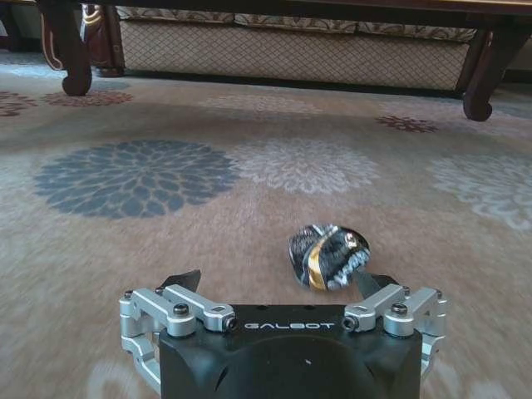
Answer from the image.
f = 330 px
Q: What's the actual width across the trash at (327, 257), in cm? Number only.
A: 9.1
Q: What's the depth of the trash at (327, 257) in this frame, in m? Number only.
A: 0.371
